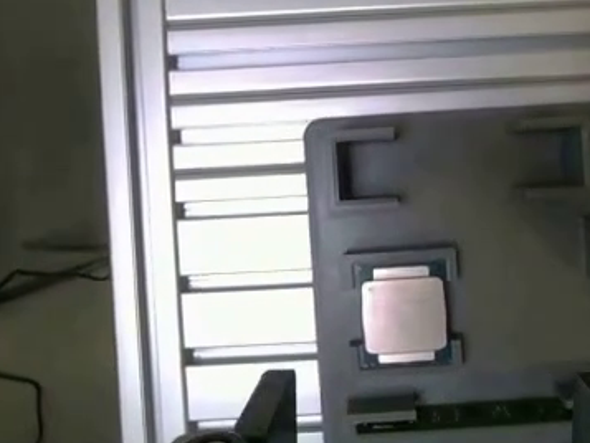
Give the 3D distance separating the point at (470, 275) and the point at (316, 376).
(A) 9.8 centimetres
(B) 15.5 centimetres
(A)
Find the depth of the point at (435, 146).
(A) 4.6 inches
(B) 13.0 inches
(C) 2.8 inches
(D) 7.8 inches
(B)
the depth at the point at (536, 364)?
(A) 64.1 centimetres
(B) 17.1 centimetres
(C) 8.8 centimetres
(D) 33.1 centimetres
(D)
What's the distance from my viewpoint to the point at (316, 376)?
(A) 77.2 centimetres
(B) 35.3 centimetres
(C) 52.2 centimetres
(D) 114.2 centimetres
(B)
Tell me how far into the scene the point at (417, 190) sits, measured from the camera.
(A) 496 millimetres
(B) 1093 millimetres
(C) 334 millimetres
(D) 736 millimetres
(C)
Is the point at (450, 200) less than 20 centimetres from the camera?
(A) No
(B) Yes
(A)
